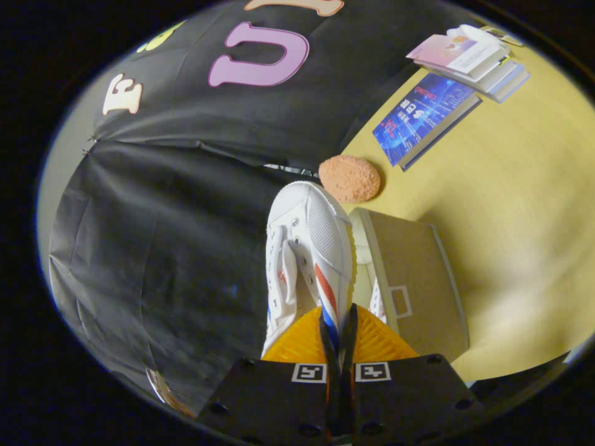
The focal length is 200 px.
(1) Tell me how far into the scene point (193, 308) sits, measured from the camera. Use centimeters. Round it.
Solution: 52
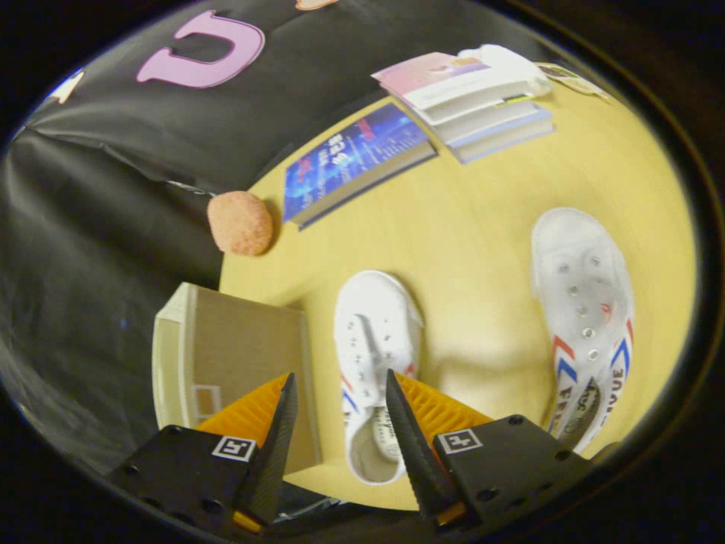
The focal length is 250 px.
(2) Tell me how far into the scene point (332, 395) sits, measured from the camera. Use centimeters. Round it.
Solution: 27
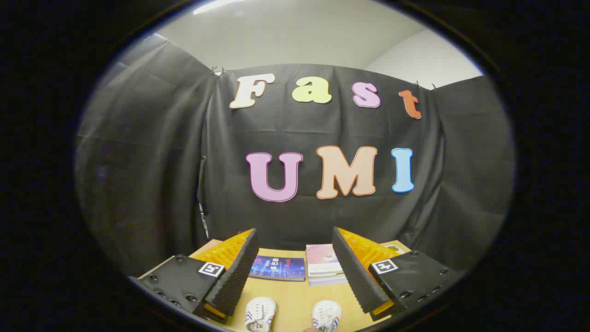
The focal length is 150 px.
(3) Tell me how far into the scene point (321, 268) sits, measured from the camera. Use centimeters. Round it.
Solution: 49
